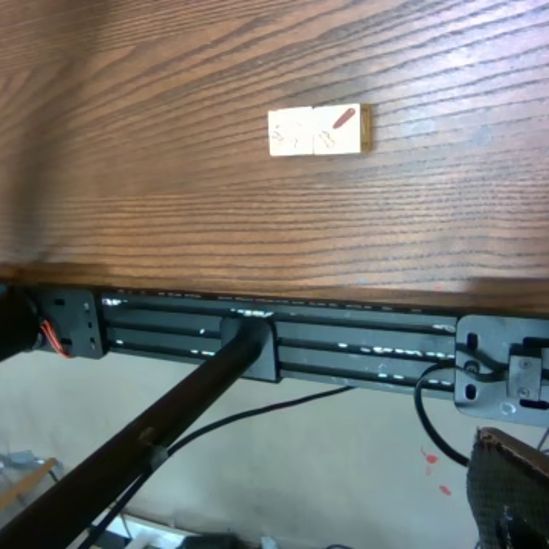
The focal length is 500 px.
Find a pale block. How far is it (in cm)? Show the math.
Position in the image: (343, 121)
Opposite edges: (341, 106), (343, 153)
Span in the image = sqrt((343 - 341)^2 + (153 - 106)^2) = 47 px
Physical span ≈ 2.9 cm
Distance = focal length * physical span / span in the image = 500 * 2.9 / 47 = 30.9 cm
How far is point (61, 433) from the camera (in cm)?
194.7
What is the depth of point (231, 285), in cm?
41.1
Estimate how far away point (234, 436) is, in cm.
157.3
